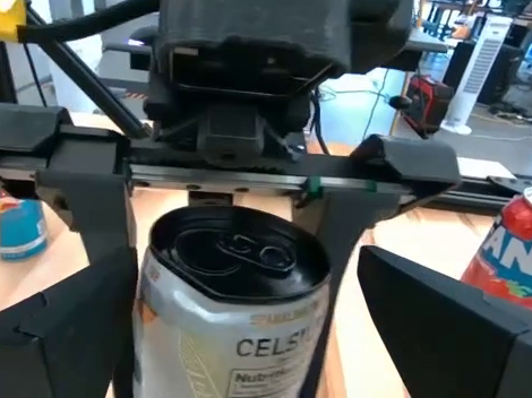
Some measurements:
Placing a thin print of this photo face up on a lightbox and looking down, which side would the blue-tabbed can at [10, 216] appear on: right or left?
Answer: left
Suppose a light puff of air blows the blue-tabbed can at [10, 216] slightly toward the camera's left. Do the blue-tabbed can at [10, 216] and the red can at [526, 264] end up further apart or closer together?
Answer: further apart
